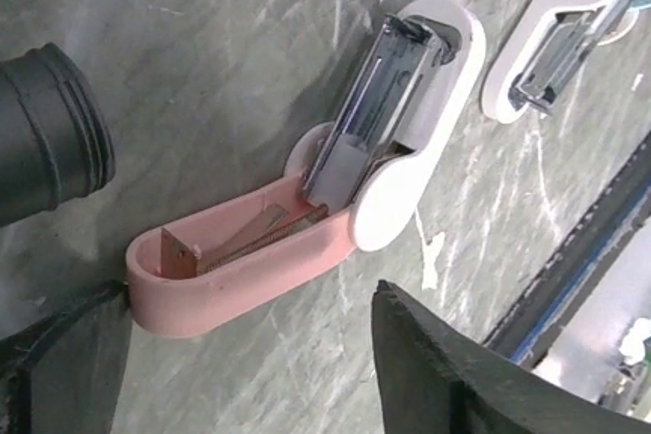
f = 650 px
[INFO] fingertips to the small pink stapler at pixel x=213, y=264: 1.0cm
